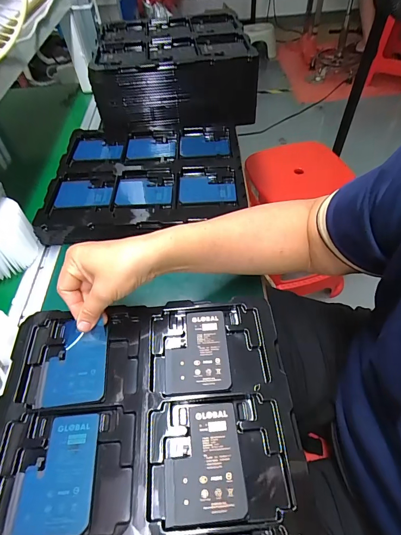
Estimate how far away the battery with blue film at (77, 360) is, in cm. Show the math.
Opposite edges: (72, 321), (72, 405)
Physical size ≈ 8.8 cm
Size in pixels = 405 − 321 = 84 px
Focal length ≈ 330 px
Depth = focal length × physical size / size in pixels = 330 × 8.8 / 84 = 34.6 cm
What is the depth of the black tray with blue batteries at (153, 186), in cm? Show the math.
Opposite edges: (33, 220), (246, 194)
Physical size ≈ 37.5 cm
Size in pixels = √((246 − 33)² + (220 − 194)²) = 215 px
Depth = focal length × physical size / size in pixels = 330 × 37.5 / 215 = 57.6 cm
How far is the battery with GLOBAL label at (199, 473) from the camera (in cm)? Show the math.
Opposite edges: (199, 404), (199, 527)
Physical size ≈ 10.7 cm
Size in pixels = 527 − 404 = 123 px
Depth = focal length × physical size / size in pixels = 330 × 10.7 / 123 = 28.7 cm
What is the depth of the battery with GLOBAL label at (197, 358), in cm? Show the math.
Opposite edges: (197, 312), (197, 394)
Physical size ≈ 8.8 cm
Size in pixels = 394 − 312 = 82 px
Depth = focal length × physical size / size in pixels = 330 × 8.8 / 82 = 35.4 cm
